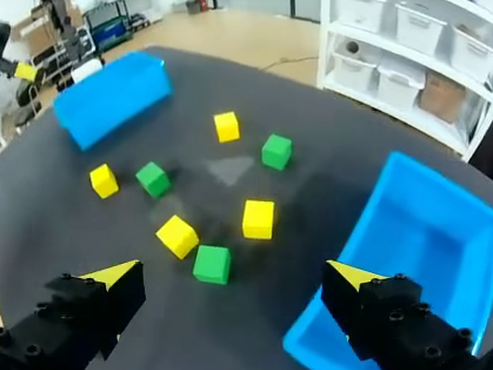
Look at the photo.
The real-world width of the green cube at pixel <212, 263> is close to 3.4 centimetres.
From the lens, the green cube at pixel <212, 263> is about 22.5 centimetres away.
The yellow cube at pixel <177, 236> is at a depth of 24.8 centimetres.
